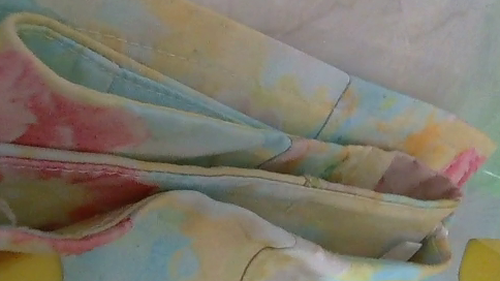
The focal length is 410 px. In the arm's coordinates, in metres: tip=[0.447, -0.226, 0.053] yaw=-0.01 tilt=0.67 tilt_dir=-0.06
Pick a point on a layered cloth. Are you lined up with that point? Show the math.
Layered cloth: pixel (240, 169)
Where the gripper would land if lowered vertically: (217, 222)
Offset right in the image ~ 0.010 m
Offset up in the image ~ 0.011 m
Image right, in the arm's axes = (cos(yaw), sin(yaw)) = (cos(-0.01), sin(-0.01)) = (1.000, -0.010)
Image up, in the arm's axes = (-sin(yaw), cos(yaw)) = (0.010, 1.000)
Move = offset right * image right + offset up * image up = 0.010 * (1.000, -0.010) + 0.011 * (0.010, 1.000) = (0.010, 0.011) m
New position = tip + move = (0.447, -0.226) + (0.010, 0.011) = (0.457, -0.215) m
Length of the move = sqrt(0.010**2 + 0.011**2) = 0.015 m
Lined up (within 0.02 m)? 0.015 < 0.02, so yes
